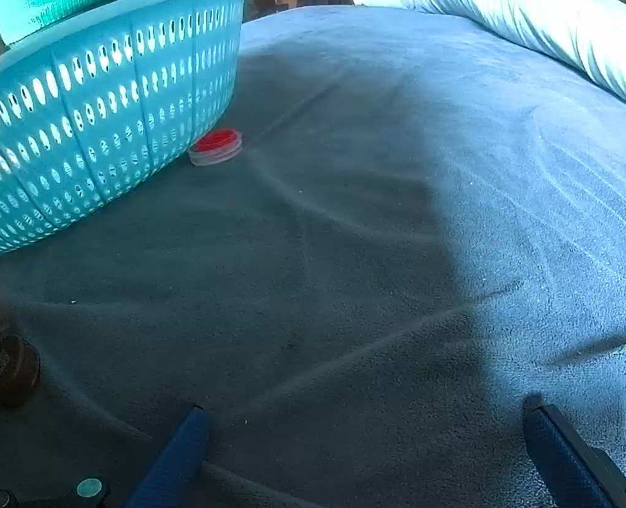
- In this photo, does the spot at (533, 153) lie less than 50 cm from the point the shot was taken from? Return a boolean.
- True
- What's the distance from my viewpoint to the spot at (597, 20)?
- The spot at (597, 20) appears at a camera distance of 36.1 cm.
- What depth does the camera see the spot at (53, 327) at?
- The range from the camera to the spot at (53, 327) is 14.6 cm.
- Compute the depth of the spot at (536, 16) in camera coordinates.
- The range from the camera to the spot at (536, 16) is 45.6 cm.
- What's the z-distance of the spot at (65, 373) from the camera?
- The distance between the camera and the spot at (65, 373) comes out to 12.5 cm.
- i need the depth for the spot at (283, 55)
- The spot at (283, 55) is at a depth of 48.0 cm.
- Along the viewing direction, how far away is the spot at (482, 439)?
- The depth of the spot at (482, 439) is 8.9 cm.
